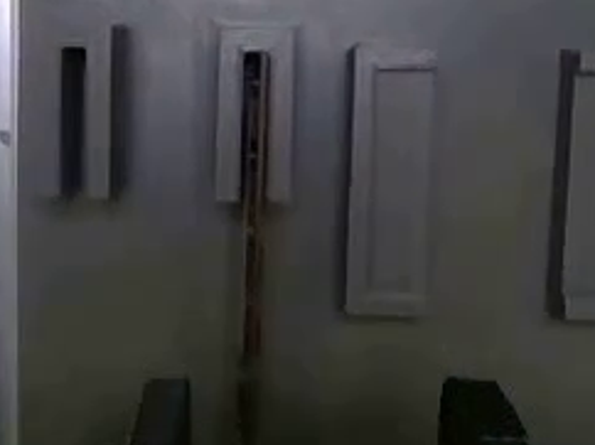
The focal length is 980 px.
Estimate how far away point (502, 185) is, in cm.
21.4
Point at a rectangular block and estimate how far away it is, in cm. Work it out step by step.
Pixel: (392, 79)
Opposite edges: (386, 316), (395, 51)
Span in pixels = sqrt((395 - 386)^2 + (316 - 51)^2) = 265 px
True span ≈ 5.7 cm
Depth = focal length * true span / span in pixels = 980 * 5.7 / 265 = 21.1 cm
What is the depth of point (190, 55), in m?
0.21
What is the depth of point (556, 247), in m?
0.21
